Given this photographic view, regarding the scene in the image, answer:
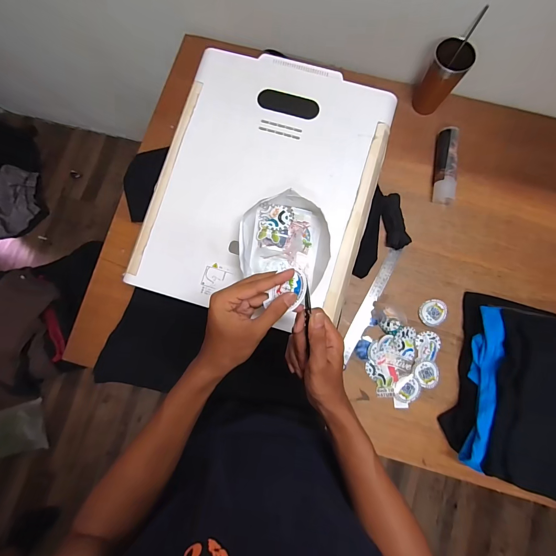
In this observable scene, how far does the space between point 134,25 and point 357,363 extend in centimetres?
202.1

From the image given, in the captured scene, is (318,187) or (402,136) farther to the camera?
(402,136)

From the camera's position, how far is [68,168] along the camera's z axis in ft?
5.388

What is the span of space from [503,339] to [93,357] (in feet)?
2.925

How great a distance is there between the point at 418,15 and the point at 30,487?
2166mm

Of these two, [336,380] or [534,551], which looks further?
[534,551]

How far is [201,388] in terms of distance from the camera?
0.357 m

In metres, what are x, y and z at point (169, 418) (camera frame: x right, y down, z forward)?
(-0.124, 0.161, 0.351)

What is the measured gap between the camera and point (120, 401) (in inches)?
57.58

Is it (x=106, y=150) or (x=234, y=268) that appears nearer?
(x=234, y=268)

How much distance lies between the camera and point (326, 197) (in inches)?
22.76

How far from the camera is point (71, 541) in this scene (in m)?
0.313

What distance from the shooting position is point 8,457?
4.424 feet

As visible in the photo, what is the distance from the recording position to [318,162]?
586 mm

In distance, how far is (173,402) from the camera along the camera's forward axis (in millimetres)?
353

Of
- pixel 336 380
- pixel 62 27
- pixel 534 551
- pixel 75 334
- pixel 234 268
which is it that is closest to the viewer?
pixel 336 380

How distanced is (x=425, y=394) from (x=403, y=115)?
68.1 centimetres

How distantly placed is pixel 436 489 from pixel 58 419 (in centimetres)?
176.0

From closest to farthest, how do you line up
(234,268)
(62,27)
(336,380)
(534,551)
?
1. (336,380)
2. (234,268)
3. (534,551)
4. (62,27)

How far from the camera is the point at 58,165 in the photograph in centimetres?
163.3

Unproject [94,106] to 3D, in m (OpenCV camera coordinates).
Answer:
(-0.992, -0.930, 1.654)

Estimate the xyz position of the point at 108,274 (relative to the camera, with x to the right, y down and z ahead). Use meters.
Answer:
(-0.406, -0.009, 0.731)

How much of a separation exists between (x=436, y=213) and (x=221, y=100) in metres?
0.546
